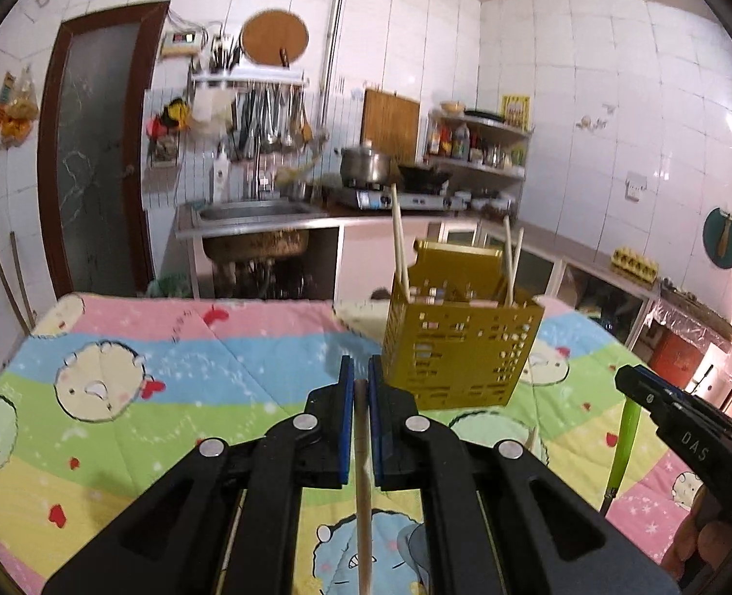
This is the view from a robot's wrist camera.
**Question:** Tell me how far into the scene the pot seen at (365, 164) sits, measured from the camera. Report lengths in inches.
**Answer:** 50.8

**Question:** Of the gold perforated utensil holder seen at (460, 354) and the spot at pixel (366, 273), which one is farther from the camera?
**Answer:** spot at pixel (366, 273)

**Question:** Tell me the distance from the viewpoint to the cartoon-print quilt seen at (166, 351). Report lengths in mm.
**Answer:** 320

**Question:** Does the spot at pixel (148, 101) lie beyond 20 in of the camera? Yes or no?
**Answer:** Yes

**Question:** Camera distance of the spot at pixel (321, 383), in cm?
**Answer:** 32.5

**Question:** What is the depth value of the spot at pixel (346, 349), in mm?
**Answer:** 381

